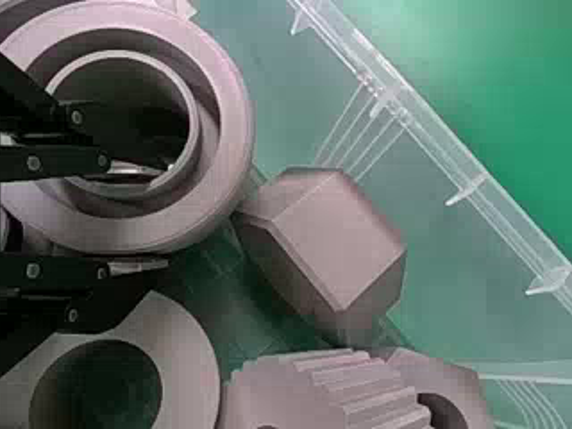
The estimated width of the gray block at (326, 247) is 8.9 centimetres.
